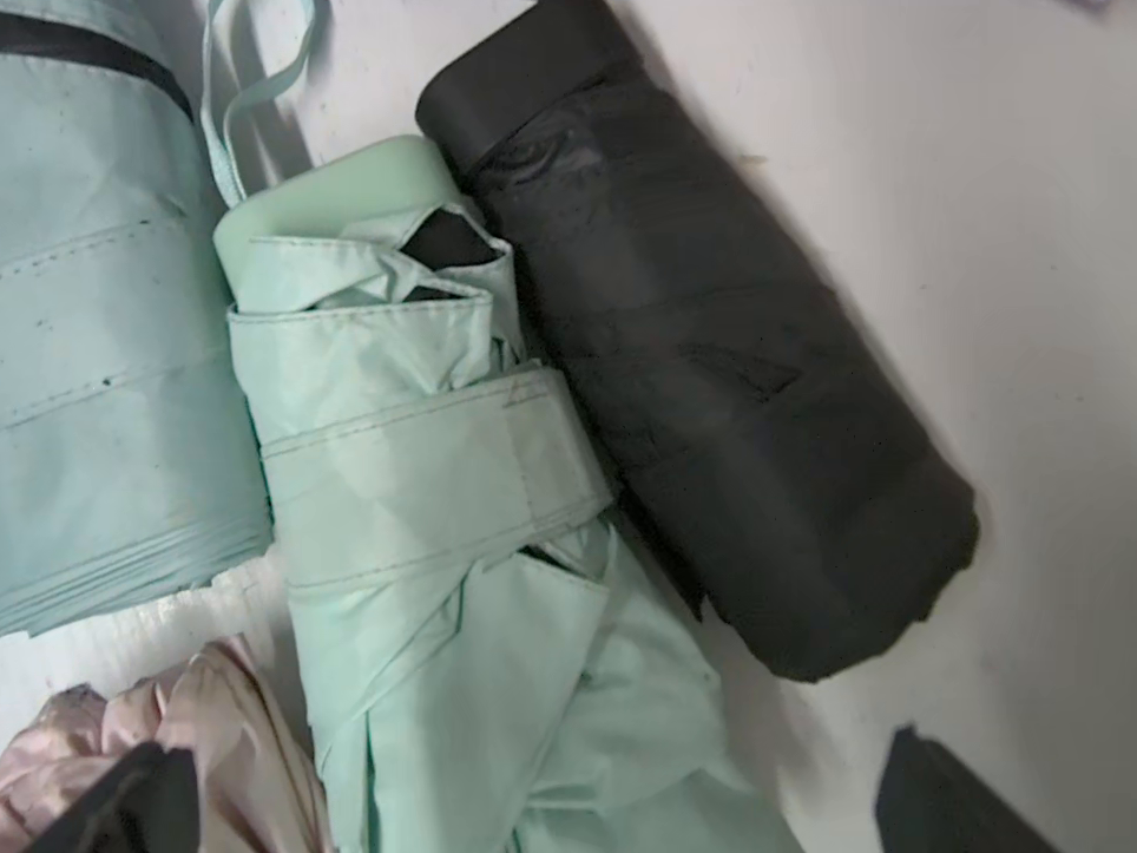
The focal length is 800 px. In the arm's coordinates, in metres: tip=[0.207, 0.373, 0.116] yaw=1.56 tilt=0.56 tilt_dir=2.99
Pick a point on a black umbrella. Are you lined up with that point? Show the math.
Black umbrella: pixel (696, 391)
Where the gripper would land: (510, 646)
Gap right in the image ~ 0.041 m
Gap up in the image ~ 0.045 m
Image right, in the arm's axes = (cos(yaw), sin(yaw)) = (cos(1.56), sin(1.56)) = (0.011, 1.000)
Image up, in the arm's axes = (-sin(yaw), cos(yaw)) = (-1.000, 0.011)
Move = gap right * image right + gap up * image up = 0.041 * (0.011, 1.000) + 0.045 * (-1.000, 0.011) = (-0.045, 0.041) m
Goal = tip + move = (0.207, 0.373) + (-0.045, 0.041) = (0.162, 0.414) m
Length of the move = sqrt((-0.045)**2 + 0.041**2) = 0.061 m
Lined up (within 0.02 m)? 0.061 >= 0.02, so no
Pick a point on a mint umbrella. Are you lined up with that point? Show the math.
Mint umbrella: pixel (462, 486)
Where the gripper would land: (510, 646)
Gap right in the image ~ -0.009 m
Gap up in the image ~ 0.027 m
Image right, in the arm's axes = (cos(yaw), sin(yaw)) = (cos(1.56), sin(1.56)) = (0.011, 1.000)
Image up, in the arm's axes = (-sin(yaw), cos(yaw)) = (-1.000, 0.011)
Move = gap right * image right + gap up * image up = -0.009 * (0.011, 1.000) + 0.027 * (-1.000, 0.011) = (-0.027, -0.009) m
Goal = tip + move = (0.207, 0.373) + (-0.027, -0.009) = (0.180, 0.364) m
Length of the move = sqrt((-0.027)**2 + (-0.009)**2) = 0.028 m
Lined up (within 0.02 m)? 0.028 >= 0.02, so no
